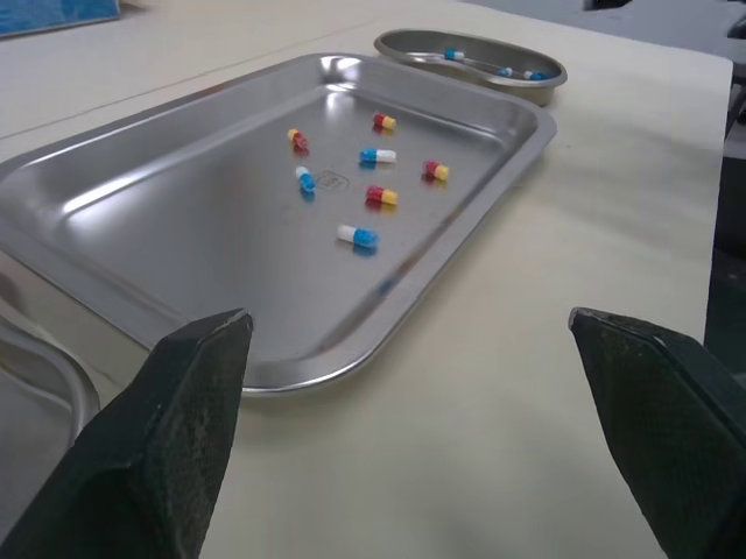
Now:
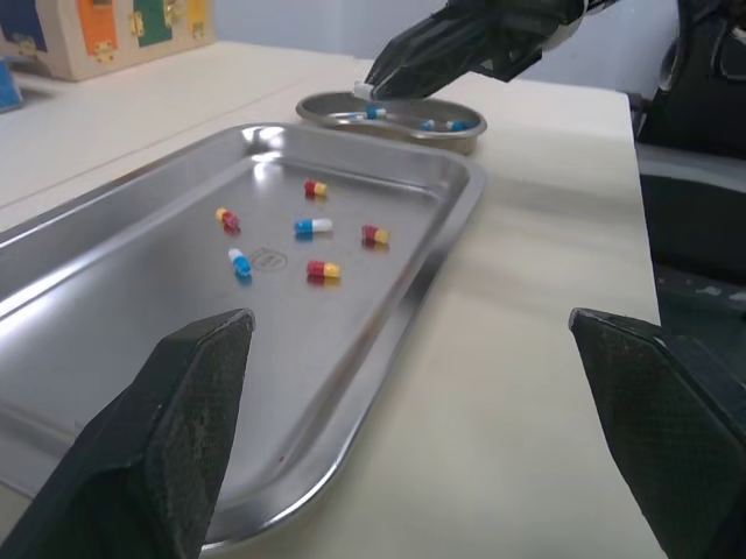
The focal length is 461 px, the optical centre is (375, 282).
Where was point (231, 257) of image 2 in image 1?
[298, 174]
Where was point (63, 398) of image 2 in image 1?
[143, 272]
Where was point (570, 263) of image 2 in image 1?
[627, 223]
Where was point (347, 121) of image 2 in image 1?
[424, 60]
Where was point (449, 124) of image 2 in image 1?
[527, 73]
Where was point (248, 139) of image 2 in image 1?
[326, 67]
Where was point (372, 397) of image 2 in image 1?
[410, 304]
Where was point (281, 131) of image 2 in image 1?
[357, 62]
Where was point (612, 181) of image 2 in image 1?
[693, 149]
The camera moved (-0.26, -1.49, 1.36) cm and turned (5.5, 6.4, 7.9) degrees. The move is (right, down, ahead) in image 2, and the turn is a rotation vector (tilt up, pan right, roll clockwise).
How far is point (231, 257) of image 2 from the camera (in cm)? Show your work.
In image 1: (298, 174)
Lens distortion: small
Without the rotation = (298, 174) rotated by (-5.5, -6.4, -7.9) degrees = (234, 233)
Disparity in y = 233 − 257 = -24 px
Pixels from centre = 233 − 282 = -49 px
Depth = (focal length × move down − pixels from centre × move ahead) ÷ disparity = (461 × (-1.49) − (-49) × 1.36) ÷ (-24) = (-686.89 − (-66.64)) ÷ (-24) = -620.25 ÷ (-24) = 25.8 cm
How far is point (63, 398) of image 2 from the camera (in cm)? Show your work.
In image 1: (143, 272)
Lens distortion: small
Without the rotation = (143, 272) rotated by (-5.5, -6.4, -7.9) degrees = (77, 355)
Disparity in y = 355 − 398 = -43 px
Pixels from centre = 355 − 282 = 73 px
Depth = (focal length × move down − pixels from centre × move ahead) ÷ disparity = (461 × (-1.49) − 73 × 1.36) ÷ (-43) = (-686.89 − 99.28) ÷ (-43) = -786.17 ÷ (-43) = 18.3 cm
